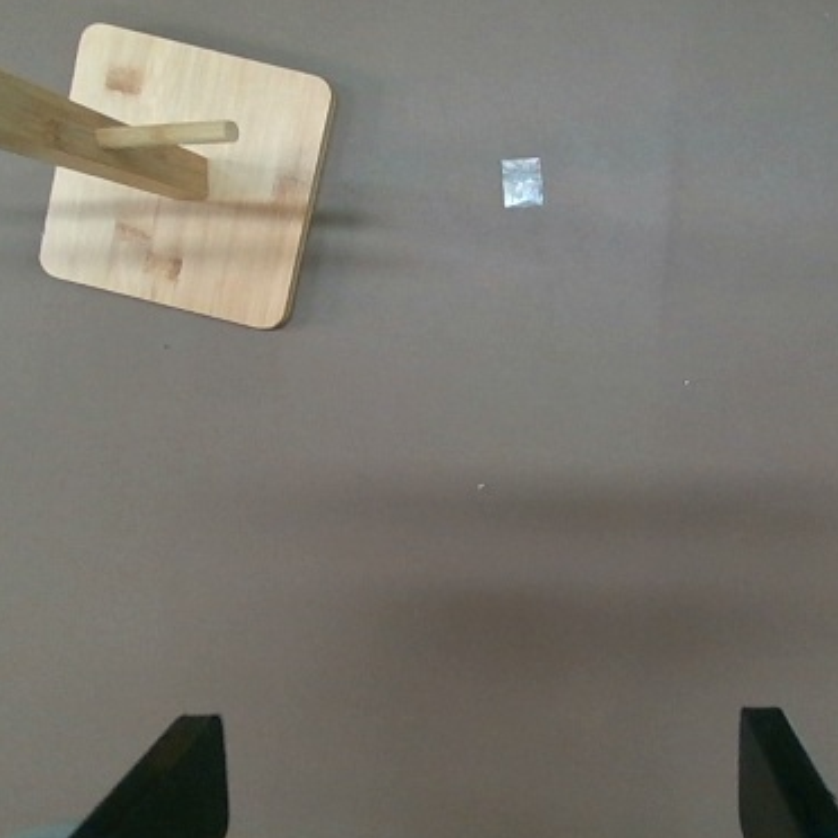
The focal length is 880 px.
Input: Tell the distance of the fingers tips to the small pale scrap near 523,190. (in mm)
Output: Approximately 426 millimetres.
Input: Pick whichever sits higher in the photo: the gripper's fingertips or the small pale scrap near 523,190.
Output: The small pale scrap near 523,190.
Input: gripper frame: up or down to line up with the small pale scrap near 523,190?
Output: Up.
